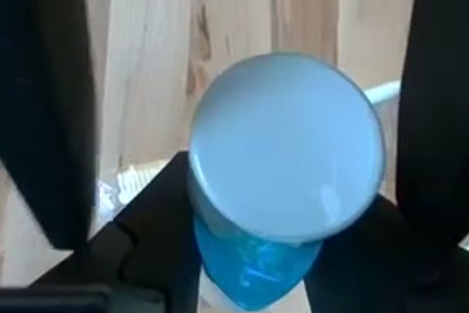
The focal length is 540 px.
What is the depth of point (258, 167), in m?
0.06
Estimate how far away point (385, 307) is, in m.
0.06
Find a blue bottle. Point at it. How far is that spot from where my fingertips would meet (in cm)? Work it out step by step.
Where the fingertips would meet: at (246, 180), depth ≈ 11.0 cm
Blue bottle: at (280, 172), depth ≈ 6.2 cm
Forward = object depth - fingertip depth = 6.2 - 11.0 = -4.8 cm
Right of the fingertips ≈ -0.1 cm
Down from the fingertips ≈ -0.9 cm
Straight-line distance = √(forward² + right² + down²) = √((-4.8)² + (-0.1)² + (-0.9)²) = 4.9 cm
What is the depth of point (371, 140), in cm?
6.3
